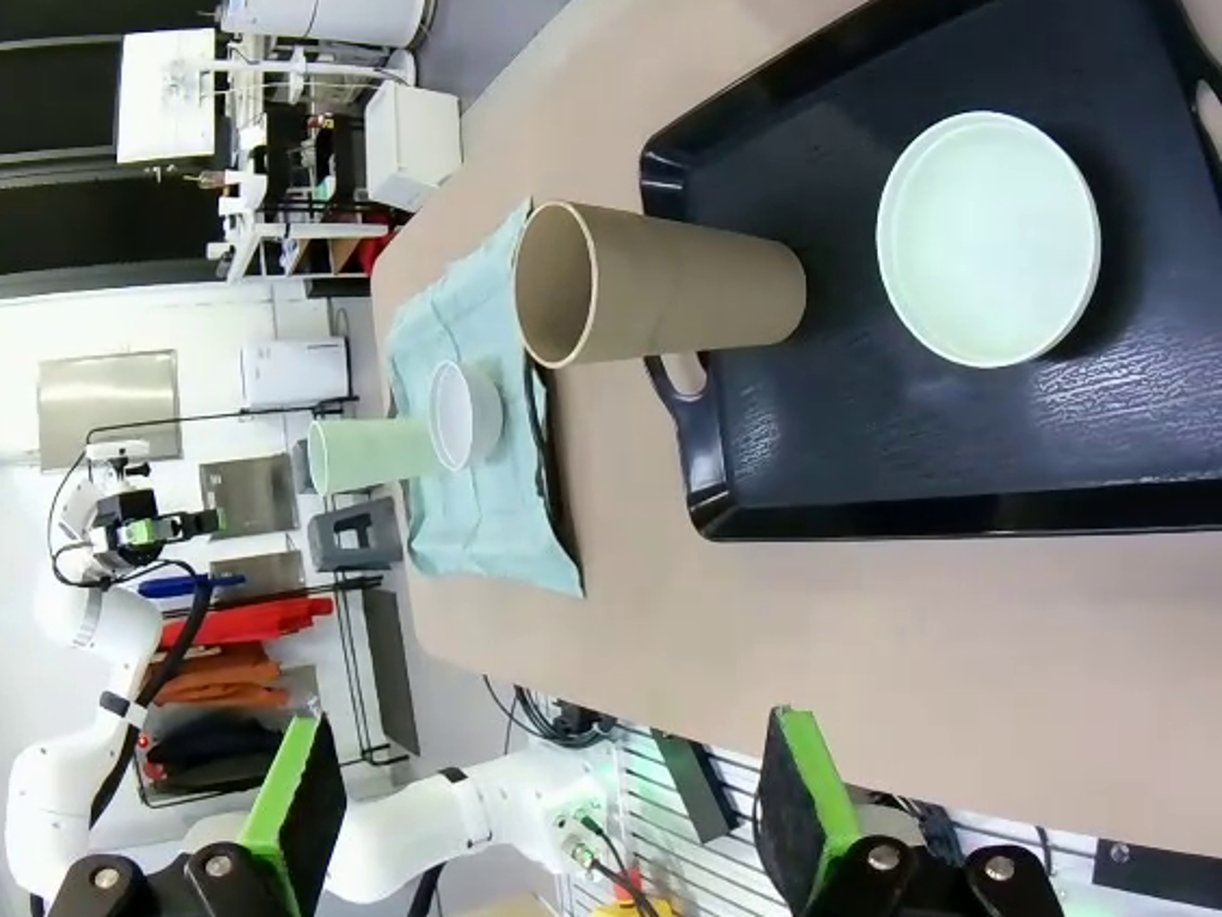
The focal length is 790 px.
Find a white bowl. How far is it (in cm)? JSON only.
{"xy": [989, 233], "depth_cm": 28.8}
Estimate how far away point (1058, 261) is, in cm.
26.1
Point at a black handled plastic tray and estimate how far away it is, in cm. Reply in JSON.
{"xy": [843, 430], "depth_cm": 43.6}
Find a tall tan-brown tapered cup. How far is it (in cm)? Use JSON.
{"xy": [612, 287], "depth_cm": 36.0}
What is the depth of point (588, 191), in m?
0.631
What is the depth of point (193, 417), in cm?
394.1
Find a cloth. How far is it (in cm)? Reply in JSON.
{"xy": [477, 521], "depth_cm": 87.9}
